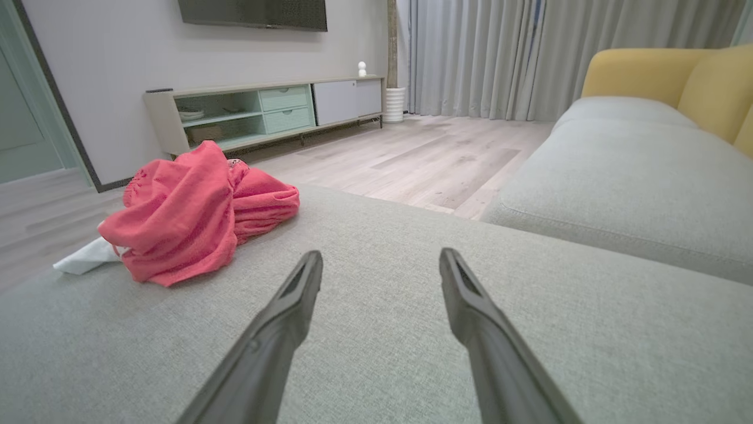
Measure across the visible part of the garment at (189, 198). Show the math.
True span ≈ 13.4 cm
Opposite edges: (161, 159), (232, 258)
Span in pixels = √((232 − 161)² + (258 − 159)²) = 122 px
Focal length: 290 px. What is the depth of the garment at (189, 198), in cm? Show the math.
Distance from the camera = focal length × true span / span in pixels = 290 × 13.4 / 122 = 31.9 cm
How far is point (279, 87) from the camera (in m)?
2.023
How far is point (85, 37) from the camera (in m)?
1.450
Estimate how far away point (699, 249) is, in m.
0.393
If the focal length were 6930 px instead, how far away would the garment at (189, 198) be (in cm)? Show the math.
Distance from the camera = focal length × true span / span in pixels = 6930 × 13.4 / 122 = 761.2 cm
